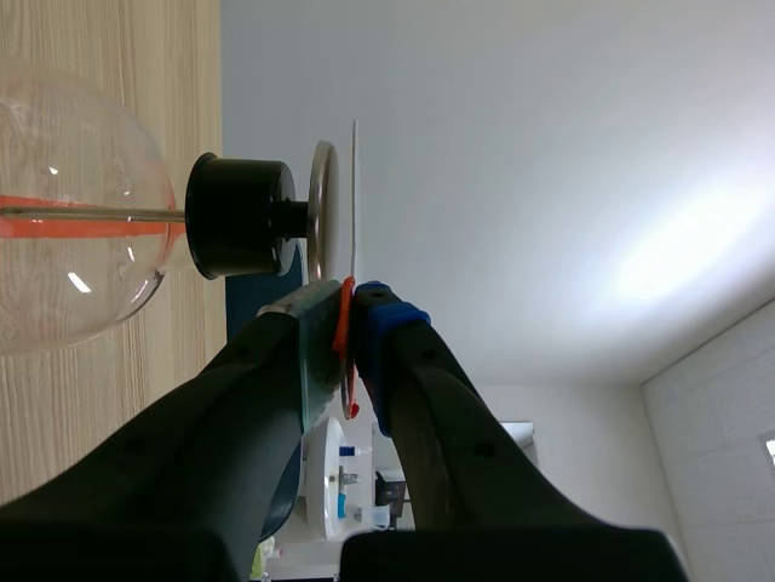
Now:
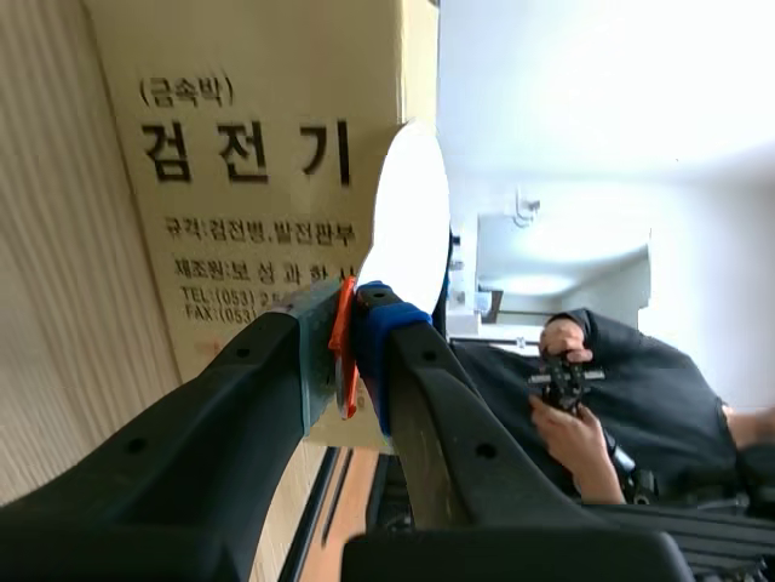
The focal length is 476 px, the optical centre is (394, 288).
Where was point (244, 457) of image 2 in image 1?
on the gripper
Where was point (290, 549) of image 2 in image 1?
out of view
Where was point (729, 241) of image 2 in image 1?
[602, 437]
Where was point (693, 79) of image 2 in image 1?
[542, 309]
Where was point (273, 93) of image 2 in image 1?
out of view
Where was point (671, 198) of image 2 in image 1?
[546, 398]
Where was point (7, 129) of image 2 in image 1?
out of view
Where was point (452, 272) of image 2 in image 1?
[347, 487]
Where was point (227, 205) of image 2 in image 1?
out of view
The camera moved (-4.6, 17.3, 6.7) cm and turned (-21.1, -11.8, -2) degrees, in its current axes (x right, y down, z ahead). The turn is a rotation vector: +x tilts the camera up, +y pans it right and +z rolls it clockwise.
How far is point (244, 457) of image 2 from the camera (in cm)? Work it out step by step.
Match in image 1: it moves with the camera, so can't triangulate
Depth by eye ~ 7.5 cm
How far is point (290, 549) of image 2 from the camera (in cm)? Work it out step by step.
Match in image 1: out of view, so can't triangulate
Depth by eye ~ 37.9 cm
